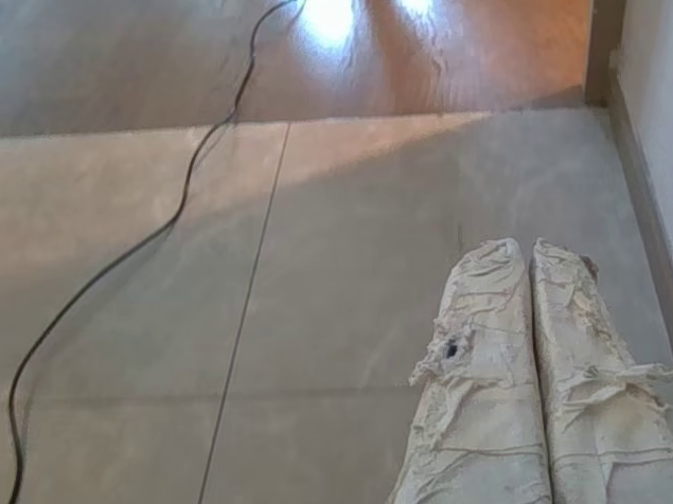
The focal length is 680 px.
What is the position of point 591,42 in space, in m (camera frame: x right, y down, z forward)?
(0.446, -0.370, 1.176)

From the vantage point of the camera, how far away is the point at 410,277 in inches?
40.23

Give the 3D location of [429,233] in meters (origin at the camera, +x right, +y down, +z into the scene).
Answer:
(0.146, -0.029, 1.081)

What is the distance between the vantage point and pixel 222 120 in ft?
4.583

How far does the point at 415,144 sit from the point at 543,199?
268 mm

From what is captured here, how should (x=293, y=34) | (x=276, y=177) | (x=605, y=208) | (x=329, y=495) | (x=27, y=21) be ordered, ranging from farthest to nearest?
1. (x=27, y=21)
2. (x=293, y=34)
3. (x=276, y=177)
4. (x=605, y=208)
5. (x=329, y=495)

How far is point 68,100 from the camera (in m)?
1.540

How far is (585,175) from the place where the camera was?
1.115 m

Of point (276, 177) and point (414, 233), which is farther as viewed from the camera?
point (276, 177)

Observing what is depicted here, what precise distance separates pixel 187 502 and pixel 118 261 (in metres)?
0.459

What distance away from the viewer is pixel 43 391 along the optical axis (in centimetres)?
99.8

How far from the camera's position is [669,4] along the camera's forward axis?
0.854 meters

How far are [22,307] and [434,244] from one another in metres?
0.624

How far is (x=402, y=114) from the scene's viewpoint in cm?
131.7

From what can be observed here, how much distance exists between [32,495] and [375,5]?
4.064 feet

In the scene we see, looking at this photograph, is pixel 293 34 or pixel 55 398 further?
pixel 293 34

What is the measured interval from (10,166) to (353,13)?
2.560 feet

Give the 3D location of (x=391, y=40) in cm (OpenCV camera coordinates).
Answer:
(12.2, -45.5, 152.2)

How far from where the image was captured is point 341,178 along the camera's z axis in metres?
1.216

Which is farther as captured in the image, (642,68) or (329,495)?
(642,68)

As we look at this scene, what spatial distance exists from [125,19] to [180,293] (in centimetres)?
95.0

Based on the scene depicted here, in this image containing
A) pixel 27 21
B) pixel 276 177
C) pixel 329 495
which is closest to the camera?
pixel 329 495

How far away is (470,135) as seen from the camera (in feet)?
4.072
